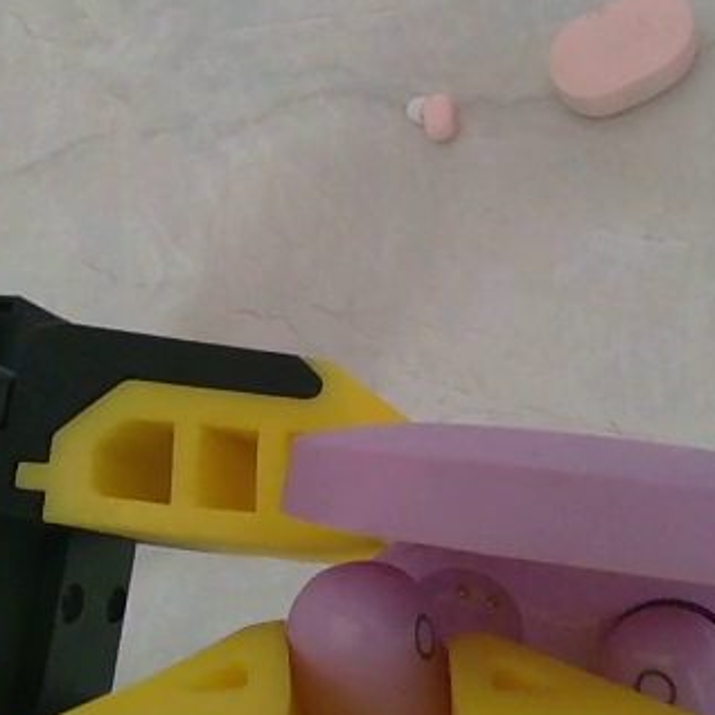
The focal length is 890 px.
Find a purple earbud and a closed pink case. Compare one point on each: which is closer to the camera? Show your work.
Purple earbud: pixel (359, 641), depth ~ 8.2 cm
Closed pink case: pixel (623, 50), depth ~ 35.8 cm
Comparison: 8.2 < 35.8
Closer: purple earbud
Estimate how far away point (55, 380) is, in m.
0.114
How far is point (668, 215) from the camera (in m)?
0.359
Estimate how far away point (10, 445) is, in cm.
11.1
